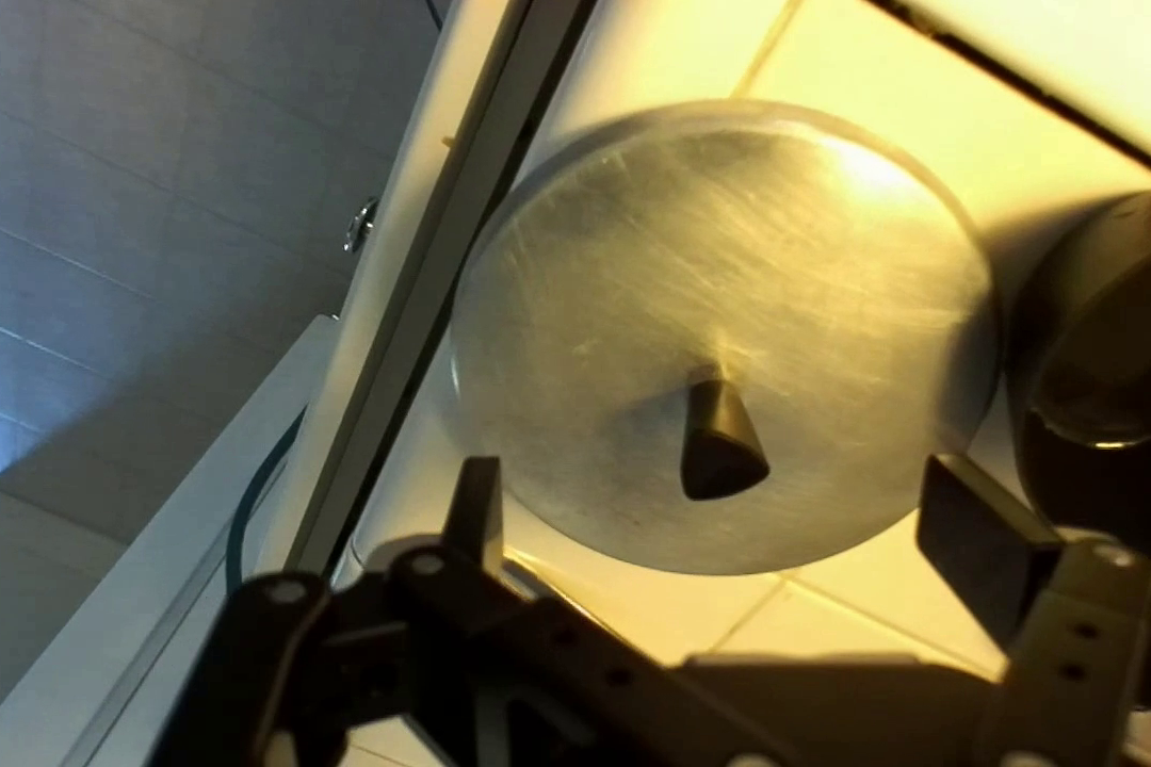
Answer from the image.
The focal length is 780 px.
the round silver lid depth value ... 197 millimetres
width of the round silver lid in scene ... 147 millimetres
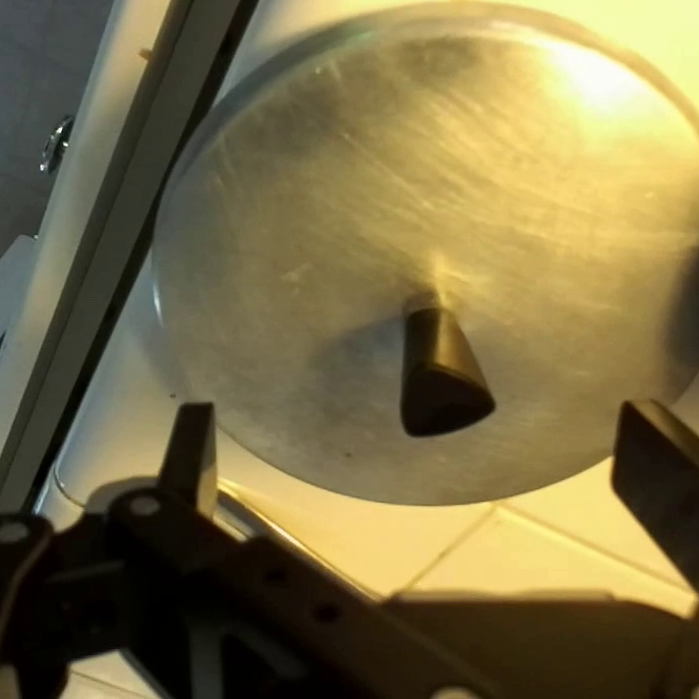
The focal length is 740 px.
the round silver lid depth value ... 174 millimetres
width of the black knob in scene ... 19 millimetres
